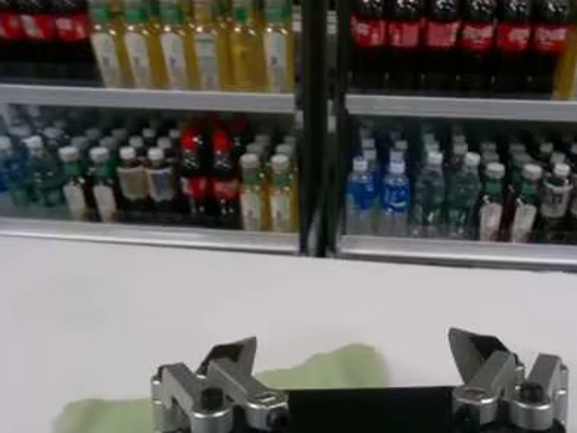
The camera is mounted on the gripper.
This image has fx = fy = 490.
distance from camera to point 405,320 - 0.3 m
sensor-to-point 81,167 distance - 1.2 m
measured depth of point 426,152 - 1.1 m
